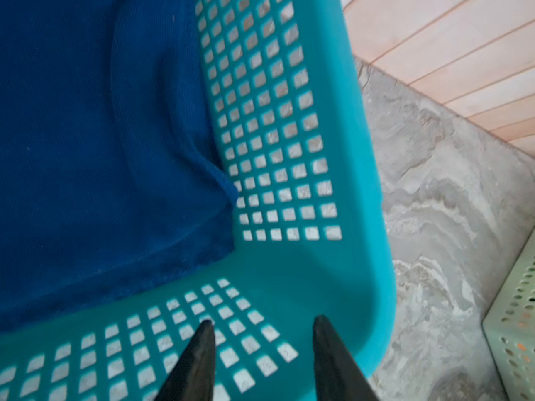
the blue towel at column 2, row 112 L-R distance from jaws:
13.1 cm left
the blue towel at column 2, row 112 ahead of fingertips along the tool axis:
8.1 cm
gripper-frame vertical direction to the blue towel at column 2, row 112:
up
